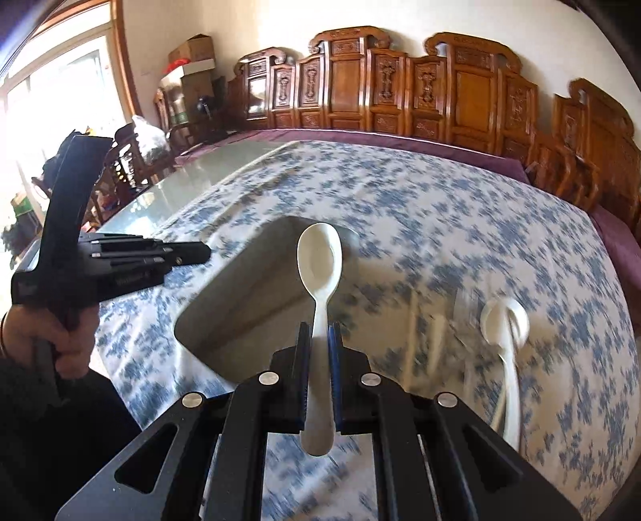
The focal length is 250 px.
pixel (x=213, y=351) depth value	24.7 centimetres.
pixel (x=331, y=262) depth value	17.2 centimetres.
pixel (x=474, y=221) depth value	36.1 centimetres.
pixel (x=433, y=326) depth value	23.7 centimetres.
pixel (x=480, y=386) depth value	18.4 centimetres.
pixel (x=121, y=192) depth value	91.8 centimetres.
